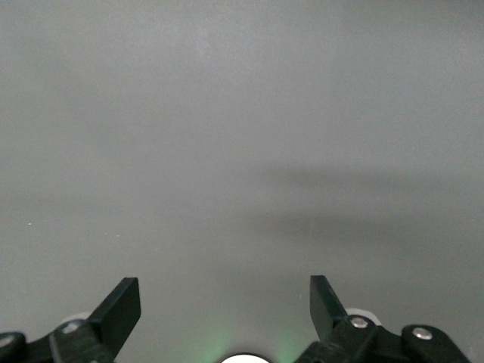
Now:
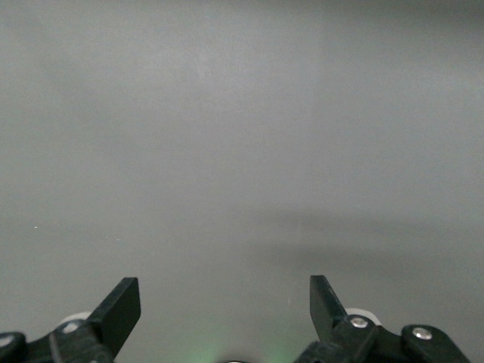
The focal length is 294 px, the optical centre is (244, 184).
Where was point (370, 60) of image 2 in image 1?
[398, 32]
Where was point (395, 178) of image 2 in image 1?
[419, 167]
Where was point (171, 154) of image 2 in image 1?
[170, 144]
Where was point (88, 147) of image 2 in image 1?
[77, 138]
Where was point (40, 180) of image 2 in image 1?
[27, 174]
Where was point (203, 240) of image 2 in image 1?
[208, 236]
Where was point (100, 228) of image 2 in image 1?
[97, 224]
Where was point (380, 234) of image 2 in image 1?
[399, 227]
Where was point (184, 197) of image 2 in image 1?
[186, 191]
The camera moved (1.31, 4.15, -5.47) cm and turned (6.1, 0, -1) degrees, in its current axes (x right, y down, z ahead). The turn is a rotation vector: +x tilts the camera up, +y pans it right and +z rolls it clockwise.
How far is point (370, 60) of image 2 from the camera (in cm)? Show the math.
Match in image 1: (398, 32)
Lens distortion: small
With the camera's turn undone = (398, 32) rotated by (-6.1, 0, 1) degrees = (393, 72)
Shift in x = 393 - 370 = 23 px
Pixels from centre = 393 - 244 = 149 px
Depth = (focal length * move right - pixels from centre * move ahead) / shift = (294 * 1.31 - 149 * (-5.47)) / 23 = (385.14 - (-815.03)) / 23 = 1200.17 / 23 = 52.2 cm
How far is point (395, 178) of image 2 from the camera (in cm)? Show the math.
Match in image 1: (419, 167)
Lens distortion: small
With the camera's turn undone = (419, 167) rotated by (-6.1, 0, 1) degrees = (419, 201)
Shift in x = 419 - 395 = 24 px
Pixels from centre = 419 - 244 = 175 px
Depth = (focal length * move right - pixels from centre * move ahead) / shift = (294 * 1.31 - 175 * (-5.47)) / 24 = (385.14 - (-957.25)) / 24 = 1342.39 / 24 = 55.9 cm
